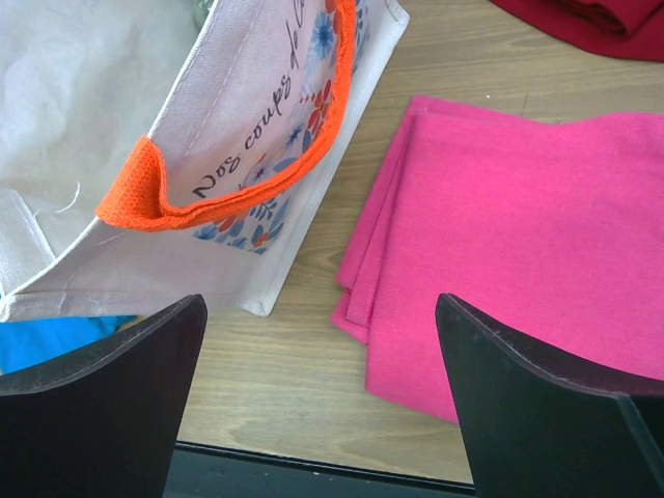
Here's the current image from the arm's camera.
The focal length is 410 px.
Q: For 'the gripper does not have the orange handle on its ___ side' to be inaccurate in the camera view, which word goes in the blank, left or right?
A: left
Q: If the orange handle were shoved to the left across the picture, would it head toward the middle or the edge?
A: the edge
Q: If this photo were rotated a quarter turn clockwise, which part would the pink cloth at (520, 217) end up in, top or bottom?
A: bottom
